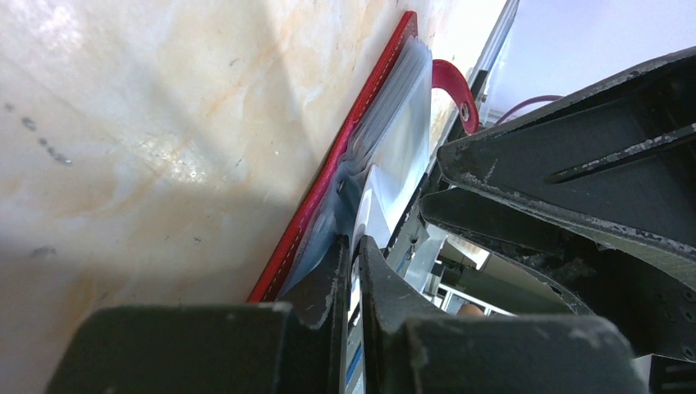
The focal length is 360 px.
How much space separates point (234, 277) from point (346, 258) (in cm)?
4.3

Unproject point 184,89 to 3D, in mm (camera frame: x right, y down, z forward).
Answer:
(-30, -19, 62)

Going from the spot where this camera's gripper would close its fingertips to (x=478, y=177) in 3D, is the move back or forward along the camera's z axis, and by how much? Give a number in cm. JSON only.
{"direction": "back", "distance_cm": 3.5}

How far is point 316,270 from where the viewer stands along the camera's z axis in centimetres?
10.2

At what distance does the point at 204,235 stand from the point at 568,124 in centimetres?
11.5

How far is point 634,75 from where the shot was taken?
11.0 cm

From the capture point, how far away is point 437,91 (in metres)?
0.26

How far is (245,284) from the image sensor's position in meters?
0.11

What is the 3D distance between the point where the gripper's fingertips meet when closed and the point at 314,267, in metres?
0.04

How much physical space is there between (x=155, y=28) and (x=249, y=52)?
0.073ft

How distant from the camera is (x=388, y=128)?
0.13 metres

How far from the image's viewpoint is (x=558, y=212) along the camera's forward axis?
10.9cm

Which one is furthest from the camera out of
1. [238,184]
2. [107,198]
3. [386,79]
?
[386,79]

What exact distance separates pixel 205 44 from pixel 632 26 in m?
0.65

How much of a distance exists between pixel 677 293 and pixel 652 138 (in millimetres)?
77

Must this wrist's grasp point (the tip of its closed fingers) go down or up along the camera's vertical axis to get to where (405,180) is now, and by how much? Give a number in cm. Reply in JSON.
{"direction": "up", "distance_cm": 2.9}

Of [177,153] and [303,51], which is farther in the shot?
[303,51]

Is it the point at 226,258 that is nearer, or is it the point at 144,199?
the point at 144,199

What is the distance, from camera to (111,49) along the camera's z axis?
0.161ft

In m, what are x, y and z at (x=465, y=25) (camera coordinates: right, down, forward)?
(0.083, -0.127, 0.261)

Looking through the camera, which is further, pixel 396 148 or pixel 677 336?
pixel 396 148

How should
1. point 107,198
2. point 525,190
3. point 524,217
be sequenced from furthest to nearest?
1. point 524,217
2. point 525,190
3. point 107,198

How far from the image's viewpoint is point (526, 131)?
0.12 meters

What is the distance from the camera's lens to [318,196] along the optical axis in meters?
0.12

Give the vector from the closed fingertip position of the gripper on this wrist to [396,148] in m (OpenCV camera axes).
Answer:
(0.019, -0.040, 0.004)

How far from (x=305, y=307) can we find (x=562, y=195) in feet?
0.28

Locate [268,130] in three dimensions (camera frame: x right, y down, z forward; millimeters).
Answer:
(-21, -17, 89)
